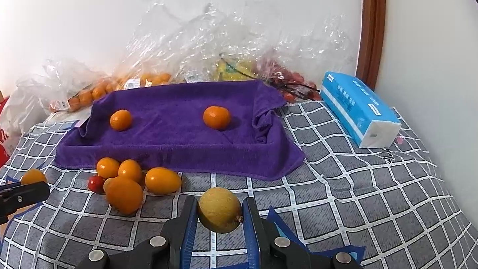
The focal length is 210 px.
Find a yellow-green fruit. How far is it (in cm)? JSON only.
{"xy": [220, 209], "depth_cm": 10.9}
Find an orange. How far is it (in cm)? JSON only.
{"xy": [216, 117], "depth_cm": 30.3}
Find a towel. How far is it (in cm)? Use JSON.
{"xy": [169, 134], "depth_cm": 32.2}
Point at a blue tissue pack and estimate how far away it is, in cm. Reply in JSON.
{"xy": [373, 126], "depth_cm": 23.3}
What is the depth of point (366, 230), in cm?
16.2
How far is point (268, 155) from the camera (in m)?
0.23
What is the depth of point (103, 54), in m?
0.49
